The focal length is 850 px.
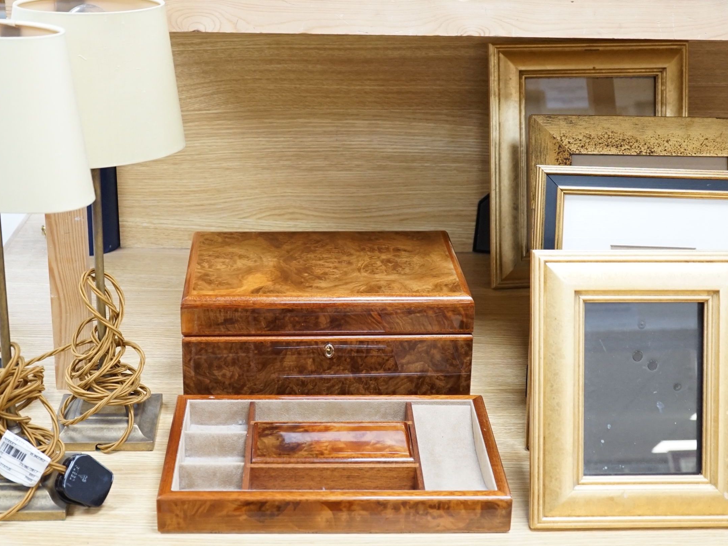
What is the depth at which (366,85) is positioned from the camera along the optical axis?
4.39 feet

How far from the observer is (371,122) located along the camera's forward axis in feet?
4.47

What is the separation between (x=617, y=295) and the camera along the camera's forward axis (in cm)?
84

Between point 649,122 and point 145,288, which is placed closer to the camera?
point 649,122

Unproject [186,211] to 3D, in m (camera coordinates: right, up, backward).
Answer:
(-0.30, 0.10, -1.42)

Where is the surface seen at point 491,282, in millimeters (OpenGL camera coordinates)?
(197, -14, -1310)

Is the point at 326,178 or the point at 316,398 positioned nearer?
the point at 316,398

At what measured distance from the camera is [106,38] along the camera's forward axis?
0.80 metres

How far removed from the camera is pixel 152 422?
945 mm

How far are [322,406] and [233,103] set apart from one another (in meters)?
0.60

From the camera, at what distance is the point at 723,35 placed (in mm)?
935

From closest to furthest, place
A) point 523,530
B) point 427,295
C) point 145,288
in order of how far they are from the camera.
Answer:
point 523,530 < point 427,295 < point 145,288

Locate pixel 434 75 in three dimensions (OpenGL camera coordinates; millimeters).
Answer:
(111, 311, -1336)

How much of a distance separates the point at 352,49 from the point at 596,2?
0.48 m

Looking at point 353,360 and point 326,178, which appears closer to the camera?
point 353,360

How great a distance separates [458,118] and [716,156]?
1.42ft

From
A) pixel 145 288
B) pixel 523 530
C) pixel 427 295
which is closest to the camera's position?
pixel 523 530

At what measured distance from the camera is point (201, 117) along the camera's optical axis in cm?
135

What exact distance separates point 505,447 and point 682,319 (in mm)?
236

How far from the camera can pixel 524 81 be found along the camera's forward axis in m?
1.23

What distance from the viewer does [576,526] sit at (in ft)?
2.64

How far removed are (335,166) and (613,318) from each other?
0.66 metres

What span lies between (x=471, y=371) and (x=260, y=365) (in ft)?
0.86
